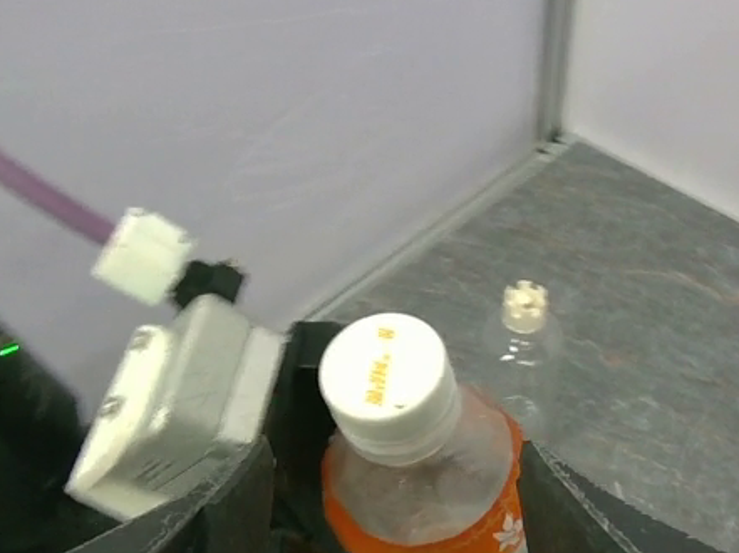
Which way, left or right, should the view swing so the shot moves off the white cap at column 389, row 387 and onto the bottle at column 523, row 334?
right

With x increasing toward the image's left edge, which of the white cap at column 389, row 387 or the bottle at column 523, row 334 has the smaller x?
the bottle

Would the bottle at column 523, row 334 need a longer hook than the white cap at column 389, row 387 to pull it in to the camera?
yes

